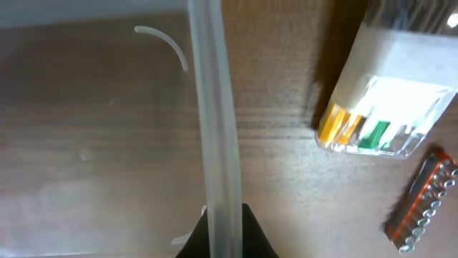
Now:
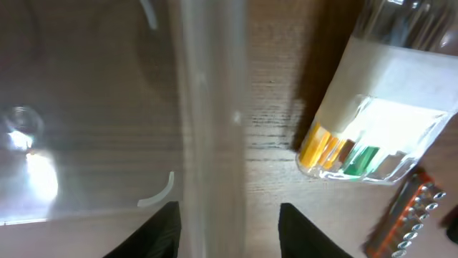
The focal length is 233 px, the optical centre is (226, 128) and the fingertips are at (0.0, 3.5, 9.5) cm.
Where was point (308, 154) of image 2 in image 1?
[325, 130]
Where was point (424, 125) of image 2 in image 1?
[429, 99]
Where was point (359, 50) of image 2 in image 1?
[368, 35]
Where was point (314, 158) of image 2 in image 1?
[331, 133]
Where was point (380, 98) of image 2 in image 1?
[387, 76]
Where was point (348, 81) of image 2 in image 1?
[359, 62]
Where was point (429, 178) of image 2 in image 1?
[446, 157]
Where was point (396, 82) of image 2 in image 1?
[401, 61]
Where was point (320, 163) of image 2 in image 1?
[336, 138]
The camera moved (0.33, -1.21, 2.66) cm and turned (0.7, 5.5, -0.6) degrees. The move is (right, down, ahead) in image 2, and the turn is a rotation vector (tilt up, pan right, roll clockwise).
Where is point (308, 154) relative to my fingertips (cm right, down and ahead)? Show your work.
In image 1: (325, 130)
Lens distortion: small
Corrected for the turn = (325, 130) rotated by (-0.7, -5.5, 0.6) degrees = (300, 134)
Parallax in y = 134 - 154 = -20 px
Pixels from centre = 134 - 128 = 6 px
Depth = (focal length * move down - pixels from centre * move ahead) / parallax = (233 * (-1.21) - 6 * 2.66) / (-20) = (-281.93 - 15.96) / (-20) = -297.89 / (-20) = 14.9 cm
Right of the camera = (x - centre x) * depth / focal length = (308 - 226) * 14.9 / 233 = 5.2 cm
Down from the camera = (y - centre y) * depth / focal length = (154 - 128) * 14.9 / 233 = 1.7 cm
From the fingertips = (right, down, depth) - fingertips = (5.2, 1.7, 14.9) - (0.0, 3.5, 9.5) = (5.2, -1.8, 5.4) cm
If I closed now, would that point be between the fingertips? no
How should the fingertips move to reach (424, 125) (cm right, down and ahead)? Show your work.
In image 1: (429, 99)
Lens distortion: small
Corrected for the turn = (429, 99) rotated by (-0.7, -5.5, 0.6) degrees = (393, 106)
Parallax in x = 393 - 424 = -31 px
Pixels from centre = 393 - 226 = 167 px
Depth = (focal length * move right - pixels from centre * move ahead) / parallax = (233 * 0.33 - 167 * 2.66) / (-31) = (76.89 - 444.22) / (-31) = -367.33 / (-31) = 11.8 cm
Right of the camera = (x - centre x) * depth / focal length = (424 - 226) * 11.8 / 233 = 10.0 cm
Down from the camera = (y - centre y) * depth / focal length = (125 - 128) * 11.8 / 233 = -0.2 cm
From the fingertips = (right, down, depth) - fingertips = (10.0, -0.2, 11.8) - (0.0, 3.5, 9.5) = (10.0, -3.7, 2.3) cm
If I closed now, would that point be between the fingertips? no
